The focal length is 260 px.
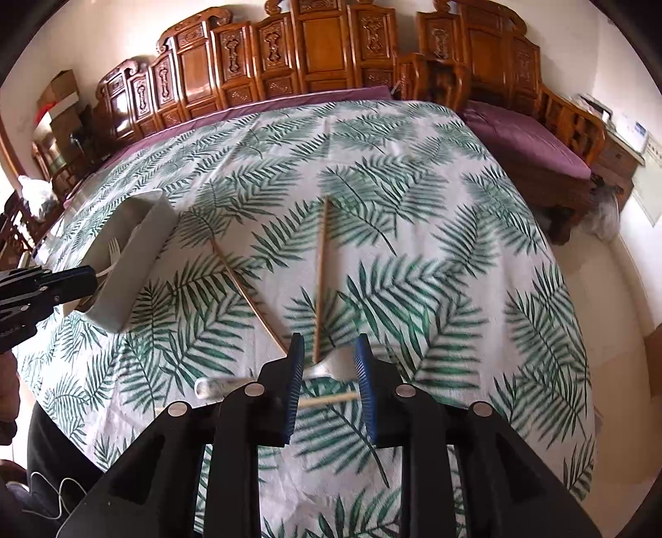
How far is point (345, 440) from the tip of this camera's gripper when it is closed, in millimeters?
87

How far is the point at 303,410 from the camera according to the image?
17.6 centimetres

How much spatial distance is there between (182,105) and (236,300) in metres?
1.501

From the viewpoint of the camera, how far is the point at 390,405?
0.241ft

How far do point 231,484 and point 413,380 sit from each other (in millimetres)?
167

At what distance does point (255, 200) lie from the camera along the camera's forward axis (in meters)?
0.326

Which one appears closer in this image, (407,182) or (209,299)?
(209,299)

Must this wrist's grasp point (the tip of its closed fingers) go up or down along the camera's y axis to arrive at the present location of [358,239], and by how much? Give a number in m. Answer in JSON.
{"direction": "up", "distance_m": 0.078}

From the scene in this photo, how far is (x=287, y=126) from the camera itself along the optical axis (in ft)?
1.555

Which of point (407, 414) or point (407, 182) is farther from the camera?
point (407, 182)

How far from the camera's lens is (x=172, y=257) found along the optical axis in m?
0.285

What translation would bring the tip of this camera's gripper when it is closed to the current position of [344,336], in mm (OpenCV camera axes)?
(11, 11, 79)

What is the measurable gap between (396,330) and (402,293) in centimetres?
3.7

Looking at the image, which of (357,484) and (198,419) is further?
(357,484)

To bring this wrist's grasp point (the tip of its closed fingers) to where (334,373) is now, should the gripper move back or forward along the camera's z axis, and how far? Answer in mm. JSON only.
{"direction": "forward", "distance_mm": 48}

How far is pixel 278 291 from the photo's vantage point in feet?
0.786

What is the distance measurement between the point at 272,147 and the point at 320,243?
0.898 feet

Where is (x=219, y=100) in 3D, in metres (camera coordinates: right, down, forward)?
(-0.598, -0.965, 1.031)

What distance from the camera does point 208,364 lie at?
0.666 feet

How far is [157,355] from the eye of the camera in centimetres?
21.0

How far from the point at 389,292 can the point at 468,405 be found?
0.122m

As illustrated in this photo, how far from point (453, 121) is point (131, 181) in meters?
0.807

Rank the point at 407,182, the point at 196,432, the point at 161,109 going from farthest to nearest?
the point at 161,109 → the point at 407,182 → the point at 196,432

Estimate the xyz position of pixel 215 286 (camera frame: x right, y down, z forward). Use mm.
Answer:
(-121, 8, 251)

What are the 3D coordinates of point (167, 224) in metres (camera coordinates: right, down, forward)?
(-0.230, -0.078, 0.303)

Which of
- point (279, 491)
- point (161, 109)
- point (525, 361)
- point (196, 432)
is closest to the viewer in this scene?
point (196, 432)

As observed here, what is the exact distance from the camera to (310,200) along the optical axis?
12.22 inches
